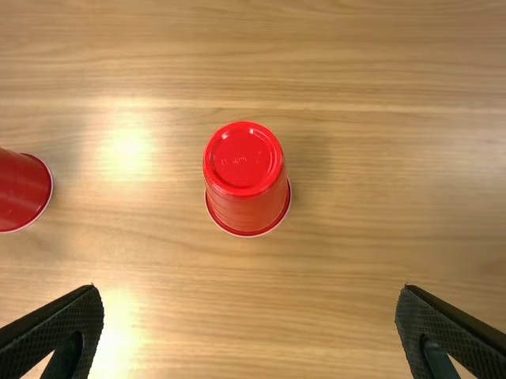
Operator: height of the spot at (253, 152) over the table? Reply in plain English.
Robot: It's 11.2 centimetres up.
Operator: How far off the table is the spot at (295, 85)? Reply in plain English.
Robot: Its height is 0.0 centimetres.
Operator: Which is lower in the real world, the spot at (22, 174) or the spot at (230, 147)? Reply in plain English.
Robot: It's the spot at (22, 174).
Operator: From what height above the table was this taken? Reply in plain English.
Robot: It's 33.6 centimetres up.
